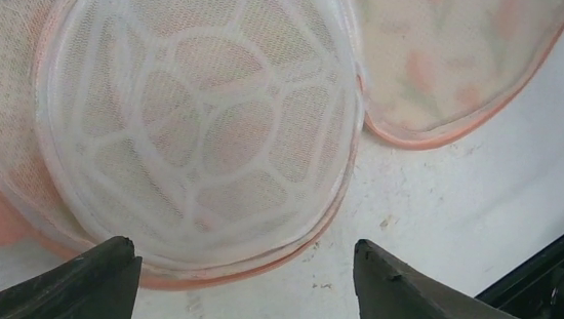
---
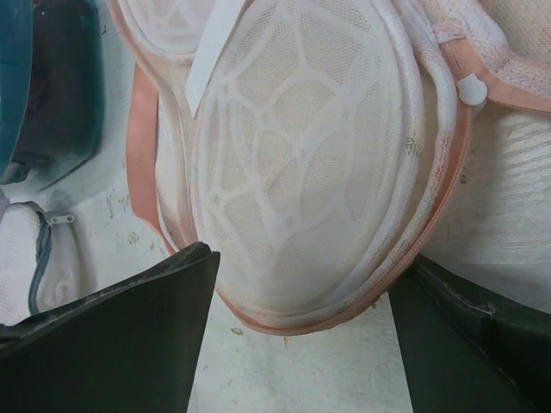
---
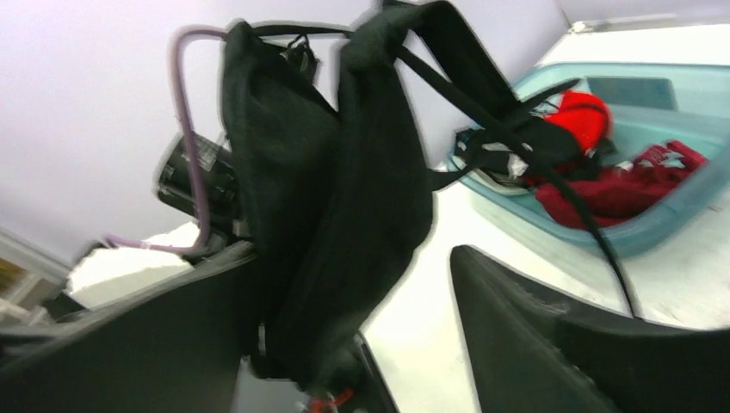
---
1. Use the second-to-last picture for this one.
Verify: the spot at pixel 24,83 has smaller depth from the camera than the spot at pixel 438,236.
no
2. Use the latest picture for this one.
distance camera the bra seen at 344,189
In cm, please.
12.6
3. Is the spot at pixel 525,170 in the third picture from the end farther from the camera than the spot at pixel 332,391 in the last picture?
no
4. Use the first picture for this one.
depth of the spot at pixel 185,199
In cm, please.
21.7
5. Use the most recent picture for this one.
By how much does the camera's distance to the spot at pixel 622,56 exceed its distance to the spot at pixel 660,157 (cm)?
23.7
